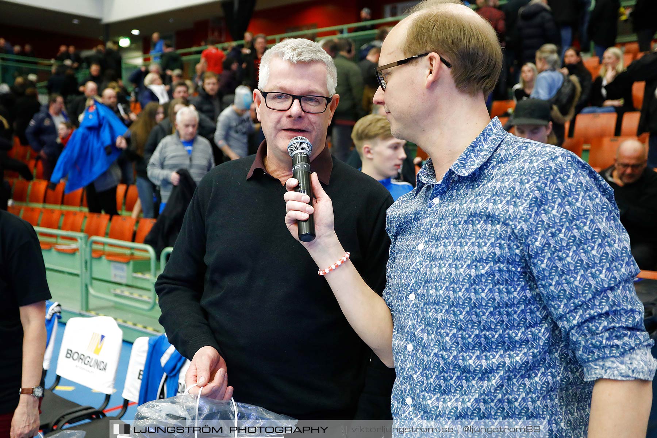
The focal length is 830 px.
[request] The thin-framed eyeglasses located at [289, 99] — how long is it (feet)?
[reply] Approximately 0.5 feet.
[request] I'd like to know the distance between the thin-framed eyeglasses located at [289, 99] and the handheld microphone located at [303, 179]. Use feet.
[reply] Approximately 0.9 feet.
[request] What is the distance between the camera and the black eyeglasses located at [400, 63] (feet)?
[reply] Approximately 4.7 feet.
